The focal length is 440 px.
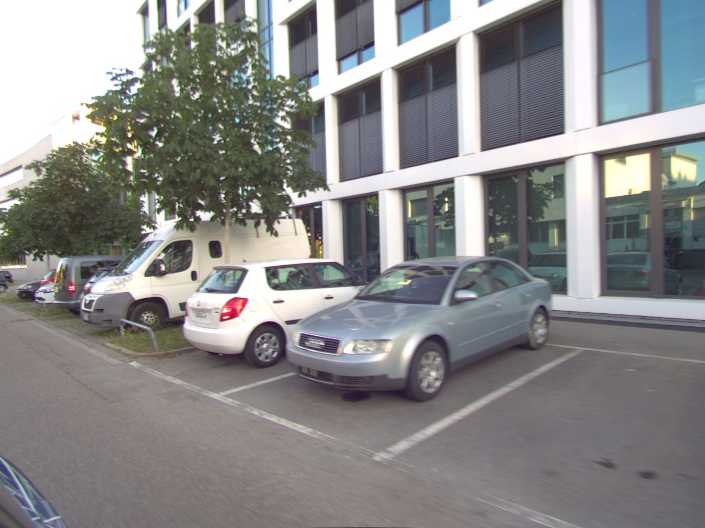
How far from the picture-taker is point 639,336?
22.4 feet

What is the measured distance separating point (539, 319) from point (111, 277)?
8780mm

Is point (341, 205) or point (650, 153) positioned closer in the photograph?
point (650, 153)

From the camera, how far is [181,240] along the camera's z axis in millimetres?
10044

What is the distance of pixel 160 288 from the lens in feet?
31.7

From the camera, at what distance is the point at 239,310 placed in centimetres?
600

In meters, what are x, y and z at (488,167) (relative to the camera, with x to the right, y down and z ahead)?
(3.26, -2.25, 10.40)

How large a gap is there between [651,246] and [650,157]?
1.67m

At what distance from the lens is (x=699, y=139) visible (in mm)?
7764

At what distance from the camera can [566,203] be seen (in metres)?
9.29

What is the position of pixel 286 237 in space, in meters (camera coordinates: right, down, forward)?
(-1.78, -0.68, 11.90)

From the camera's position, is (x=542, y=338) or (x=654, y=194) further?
(x=654, y=194)

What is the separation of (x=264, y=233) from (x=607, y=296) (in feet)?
26.5

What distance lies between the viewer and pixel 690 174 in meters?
7.87

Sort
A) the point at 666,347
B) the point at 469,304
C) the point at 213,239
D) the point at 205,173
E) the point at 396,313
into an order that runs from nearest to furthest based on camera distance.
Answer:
the point at 396,313, the point at 469,304, the point at 666,347, the point at 205,173, the point at 213,239

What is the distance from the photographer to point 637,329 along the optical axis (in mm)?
7279

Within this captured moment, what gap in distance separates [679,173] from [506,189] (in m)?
7.18

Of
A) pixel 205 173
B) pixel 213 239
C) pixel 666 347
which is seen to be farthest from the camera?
pixel 213 239

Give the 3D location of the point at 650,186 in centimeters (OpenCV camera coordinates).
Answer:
(573, -145, 831)

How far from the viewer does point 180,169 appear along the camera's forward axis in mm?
7390

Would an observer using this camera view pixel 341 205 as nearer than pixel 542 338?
No

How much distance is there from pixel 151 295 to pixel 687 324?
10.3 m

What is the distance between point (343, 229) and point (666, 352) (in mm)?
10310
